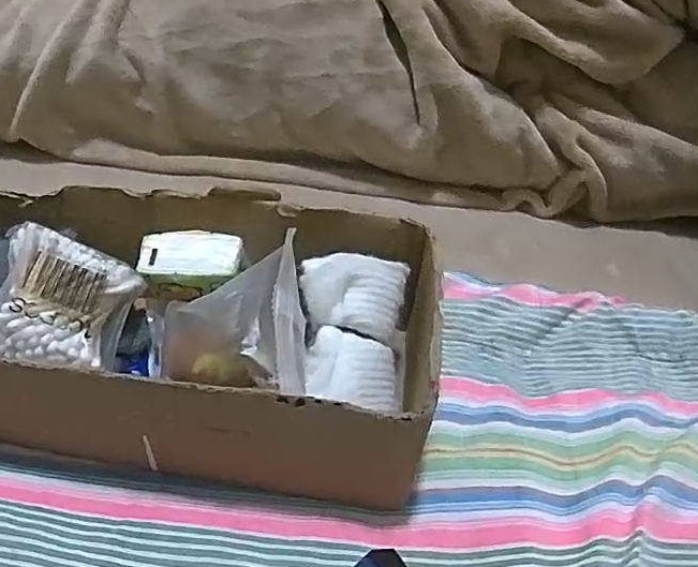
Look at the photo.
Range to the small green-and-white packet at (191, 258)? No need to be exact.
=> The small green-and-white packet at (191, 258) sits about 29 centimetres away.
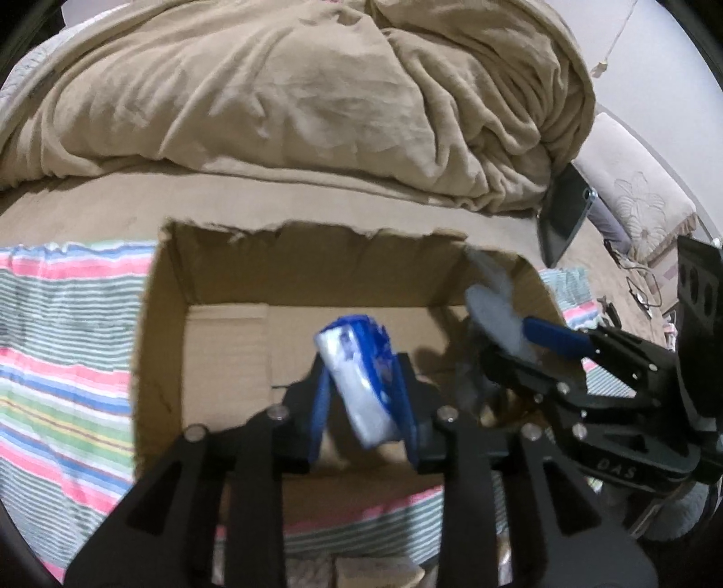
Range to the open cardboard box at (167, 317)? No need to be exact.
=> The open cardboard box at (167, 317) sits about 11 centimetres away.
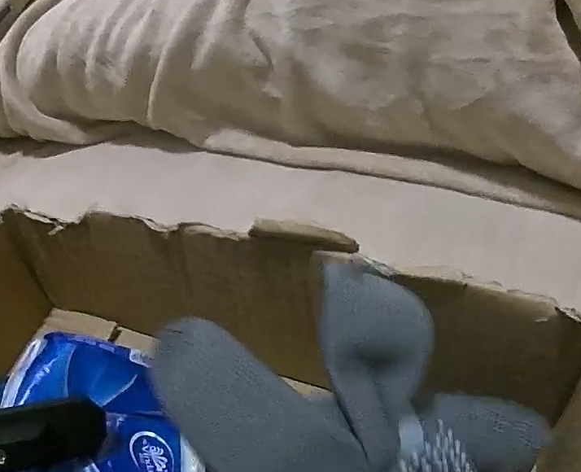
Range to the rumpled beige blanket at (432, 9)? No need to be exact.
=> The rumpled beige blanket at (432, 9) sits about 28 centimetres away.
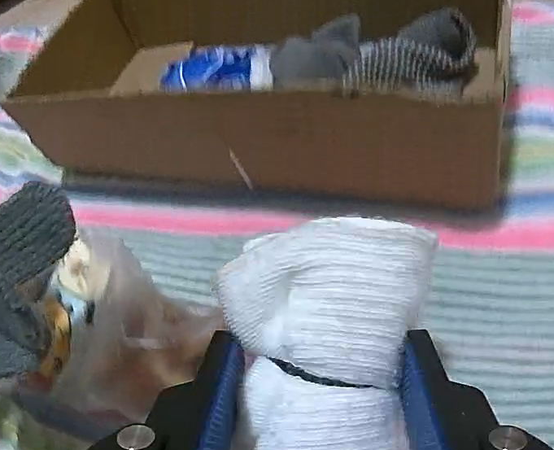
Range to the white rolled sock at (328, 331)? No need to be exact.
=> The white rolled sock at (328, 331) sits about 11 centimetres away.
